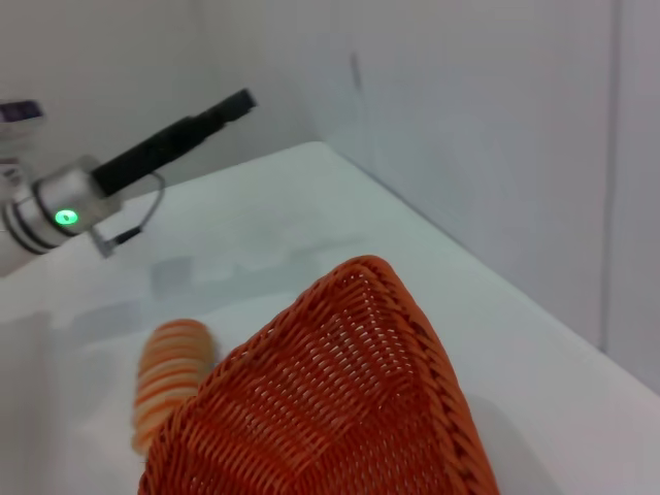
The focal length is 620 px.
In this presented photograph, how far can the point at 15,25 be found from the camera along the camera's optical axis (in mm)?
970

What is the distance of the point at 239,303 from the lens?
0.688 metres

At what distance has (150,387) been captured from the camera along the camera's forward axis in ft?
1.758

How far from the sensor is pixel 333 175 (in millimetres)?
905

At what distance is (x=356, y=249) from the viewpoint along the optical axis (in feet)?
2.405

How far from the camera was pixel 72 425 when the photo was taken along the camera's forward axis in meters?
0.580

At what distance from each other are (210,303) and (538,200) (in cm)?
37.1

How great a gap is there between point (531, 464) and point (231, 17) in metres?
0.968

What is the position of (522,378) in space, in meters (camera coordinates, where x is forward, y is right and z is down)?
(0.524, 0.154, 0.109)

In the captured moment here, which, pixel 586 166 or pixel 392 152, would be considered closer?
pixel 586 166

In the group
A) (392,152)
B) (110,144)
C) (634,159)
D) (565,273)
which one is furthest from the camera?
(110,144)

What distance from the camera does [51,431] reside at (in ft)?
1.895

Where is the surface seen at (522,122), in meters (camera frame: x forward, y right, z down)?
(0.490, 0.145, -0.099)

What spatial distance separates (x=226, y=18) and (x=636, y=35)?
0.954m

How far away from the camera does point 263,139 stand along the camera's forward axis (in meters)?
1.341

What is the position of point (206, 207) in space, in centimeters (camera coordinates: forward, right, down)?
(89.6, -18.7, -5.9)

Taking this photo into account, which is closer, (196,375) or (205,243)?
(196,375)

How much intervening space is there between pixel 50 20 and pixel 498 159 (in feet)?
2.598

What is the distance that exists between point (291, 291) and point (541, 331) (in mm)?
268

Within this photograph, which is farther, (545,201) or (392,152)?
(392,152)

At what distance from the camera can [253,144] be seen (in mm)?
1369

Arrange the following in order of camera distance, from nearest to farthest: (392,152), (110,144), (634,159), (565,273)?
(634,159) < (565,273) < (392,152) < (110,144)

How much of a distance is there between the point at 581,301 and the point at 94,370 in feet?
1.545
